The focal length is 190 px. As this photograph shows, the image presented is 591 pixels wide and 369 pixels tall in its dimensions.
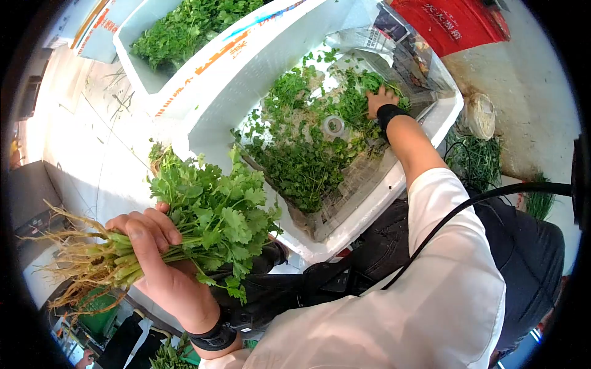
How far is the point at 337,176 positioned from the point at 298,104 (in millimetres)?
272

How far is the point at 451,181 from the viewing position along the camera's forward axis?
7.44 inches

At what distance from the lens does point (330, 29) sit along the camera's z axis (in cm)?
44.9

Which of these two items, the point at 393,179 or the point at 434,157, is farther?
the point at 393,179

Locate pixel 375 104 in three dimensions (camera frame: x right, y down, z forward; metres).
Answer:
(0.227, -0.230, 0.492)

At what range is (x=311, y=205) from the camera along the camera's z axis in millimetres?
595

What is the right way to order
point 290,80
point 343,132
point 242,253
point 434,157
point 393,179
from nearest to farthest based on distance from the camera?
1. point 242,253
2. point 434,157
3. point 393,179
4. point 290,80
5. point 343,132

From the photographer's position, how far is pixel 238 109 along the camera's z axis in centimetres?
49.1

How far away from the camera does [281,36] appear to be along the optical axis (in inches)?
11.29

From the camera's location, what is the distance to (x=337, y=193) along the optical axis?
56.7 centimetres

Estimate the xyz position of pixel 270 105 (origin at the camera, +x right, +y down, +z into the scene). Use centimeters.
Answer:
(-8.7, -24.6, 56.1)

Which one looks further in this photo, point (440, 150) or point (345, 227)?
point (440, 150)

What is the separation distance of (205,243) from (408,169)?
0.304m

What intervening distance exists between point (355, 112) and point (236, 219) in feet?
1.770

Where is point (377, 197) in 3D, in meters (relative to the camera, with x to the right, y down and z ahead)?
(0.174, 0.033, 0.393)

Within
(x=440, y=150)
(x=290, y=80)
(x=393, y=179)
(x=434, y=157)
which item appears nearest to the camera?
(x=434, y=157)

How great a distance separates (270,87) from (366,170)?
0.387 meters

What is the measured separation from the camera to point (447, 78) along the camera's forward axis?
297mm

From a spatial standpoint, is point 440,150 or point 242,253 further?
point 440,150

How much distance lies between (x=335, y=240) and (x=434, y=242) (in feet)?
0.863

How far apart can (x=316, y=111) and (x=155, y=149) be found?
0.610 m

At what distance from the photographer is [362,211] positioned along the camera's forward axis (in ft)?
1.328

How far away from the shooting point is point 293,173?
1.957ft
